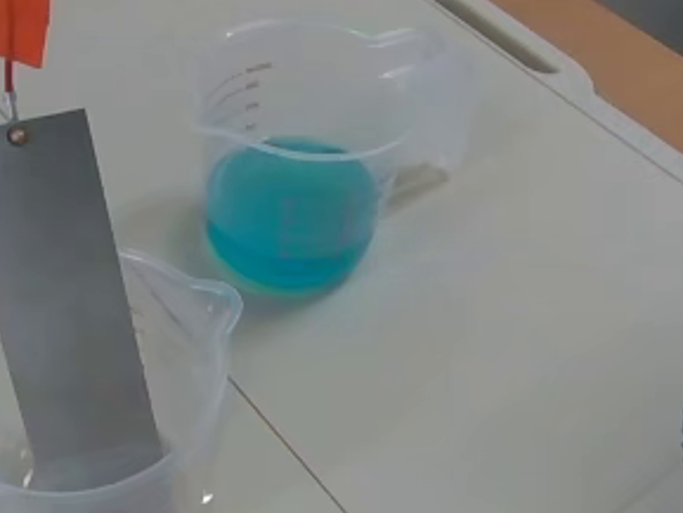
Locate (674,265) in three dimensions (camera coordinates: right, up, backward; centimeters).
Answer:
(15.1, -0.5, -44.7)

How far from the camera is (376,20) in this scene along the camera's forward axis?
557 mm

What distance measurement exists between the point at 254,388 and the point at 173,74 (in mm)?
207

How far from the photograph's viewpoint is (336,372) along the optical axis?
38.5 centimetres

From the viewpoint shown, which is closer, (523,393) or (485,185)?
(523,393)

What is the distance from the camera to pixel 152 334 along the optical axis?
1.064ft

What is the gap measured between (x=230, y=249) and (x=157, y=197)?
0.209 ft

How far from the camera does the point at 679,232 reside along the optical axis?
1.516 feet

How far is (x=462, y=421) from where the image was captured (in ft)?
1.232

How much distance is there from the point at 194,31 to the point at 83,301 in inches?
10.60

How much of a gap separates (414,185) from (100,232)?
204 millimetres

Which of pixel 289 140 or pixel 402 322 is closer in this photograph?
pixel 402 322

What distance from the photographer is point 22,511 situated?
258 millimetres

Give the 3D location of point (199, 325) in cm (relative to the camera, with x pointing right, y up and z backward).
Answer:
(-4.7, -2.3, -30.5)

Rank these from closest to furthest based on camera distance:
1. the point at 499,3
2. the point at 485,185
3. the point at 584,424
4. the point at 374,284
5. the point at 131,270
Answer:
the point at 131,270 → the point at 584,424 → the point at 374,284 → the point at 485,185 → the point at 499,3

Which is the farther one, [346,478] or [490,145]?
[490,145]

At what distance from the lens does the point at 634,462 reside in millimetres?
371

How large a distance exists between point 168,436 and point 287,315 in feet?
0.281

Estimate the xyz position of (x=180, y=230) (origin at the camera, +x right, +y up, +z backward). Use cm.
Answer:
(-7.5, 1.2, -42.9)

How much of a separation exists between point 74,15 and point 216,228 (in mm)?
206

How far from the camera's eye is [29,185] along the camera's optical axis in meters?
0.288

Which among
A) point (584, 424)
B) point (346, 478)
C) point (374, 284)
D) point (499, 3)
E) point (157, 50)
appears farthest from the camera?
point (499, 3)

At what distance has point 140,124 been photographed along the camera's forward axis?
18.75 inches
